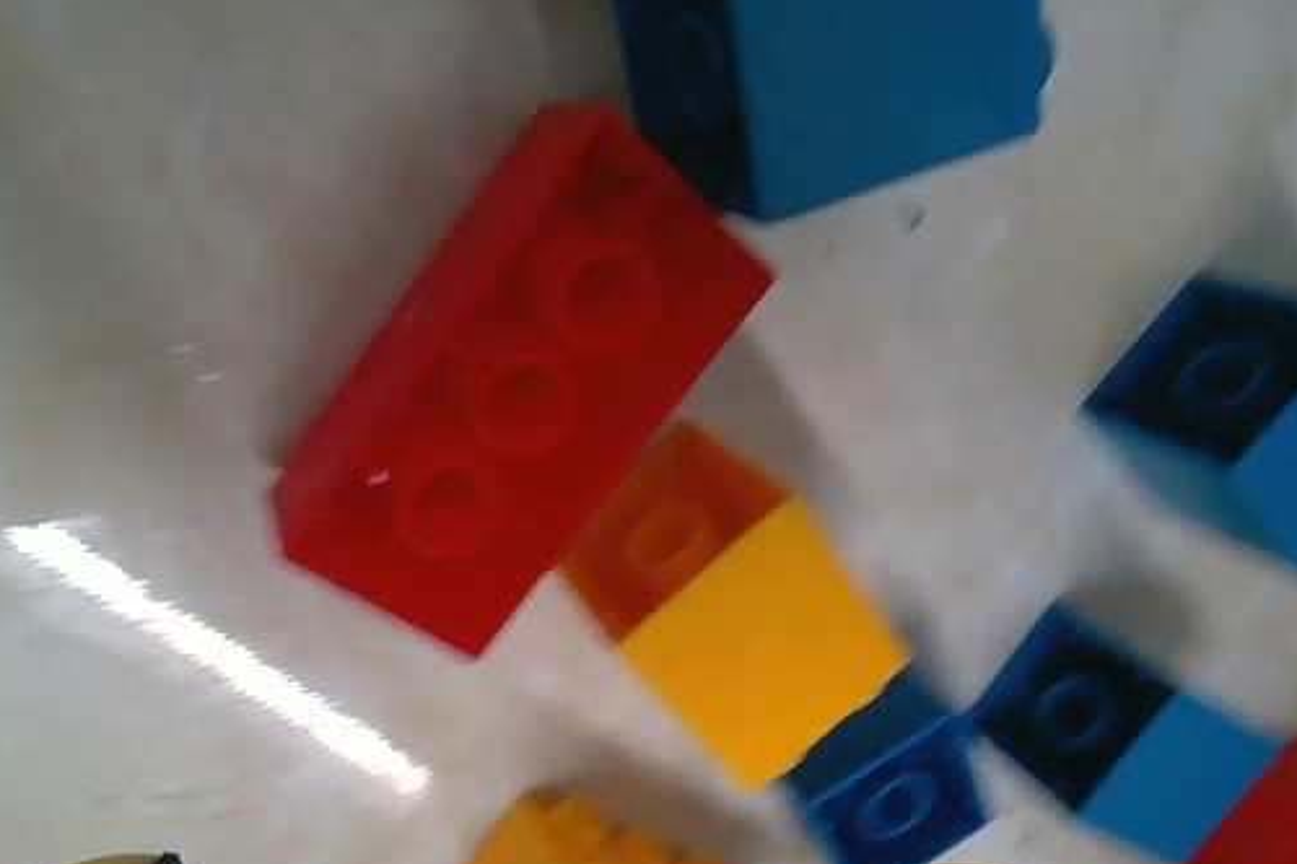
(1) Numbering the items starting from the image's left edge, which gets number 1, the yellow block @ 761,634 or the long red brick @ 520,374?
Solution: the long red brick
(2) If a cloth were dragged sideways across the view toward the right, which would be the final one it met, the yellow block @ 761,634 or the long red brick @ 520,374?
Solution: the yellow block
